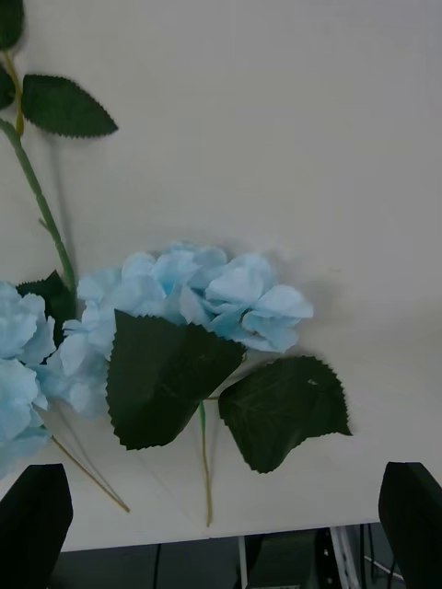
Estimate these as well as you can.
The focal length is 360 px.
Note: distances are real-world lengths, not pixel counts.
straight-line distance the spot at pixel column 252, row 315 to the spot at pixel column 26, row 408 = 16.5 cm.
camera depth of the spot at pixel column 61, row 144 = 22.6 cm.
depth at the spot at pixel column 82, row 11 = 19.0 cm.
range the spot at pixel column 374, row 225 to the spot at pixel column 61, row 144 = 19.7 cm.
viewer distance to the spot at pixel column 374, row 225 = 20.7 cm.
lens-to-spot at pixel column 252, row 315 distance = 20.4 cm.
